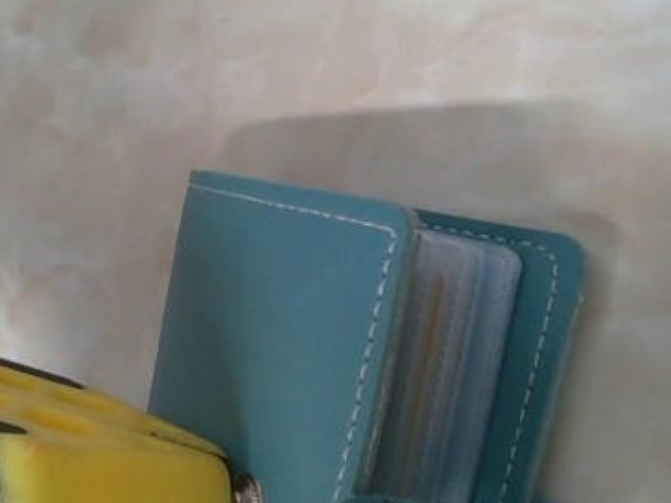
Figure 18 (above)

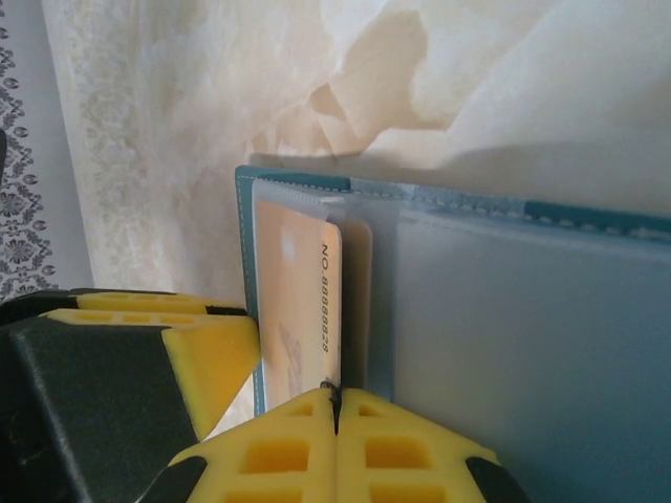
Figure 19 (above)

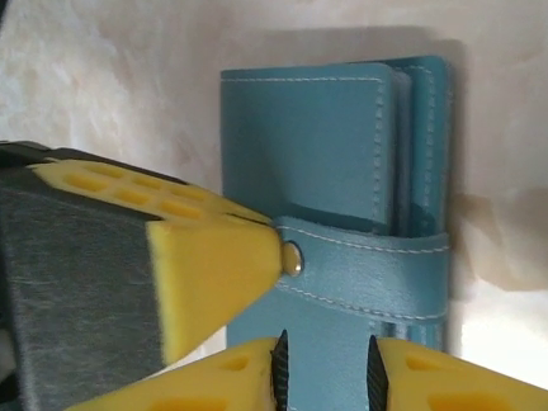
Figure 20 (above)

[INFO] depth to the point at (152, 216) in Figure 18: 7.1 inches
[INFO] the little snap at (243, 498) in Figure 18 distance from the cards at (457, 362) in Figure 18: 1.6 inches
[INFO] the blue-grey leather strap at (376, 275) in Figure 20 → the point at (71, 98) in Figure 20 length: 9.7 inches
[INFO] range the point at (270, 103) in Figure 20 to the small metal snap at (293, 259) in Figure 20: 1.7 inches
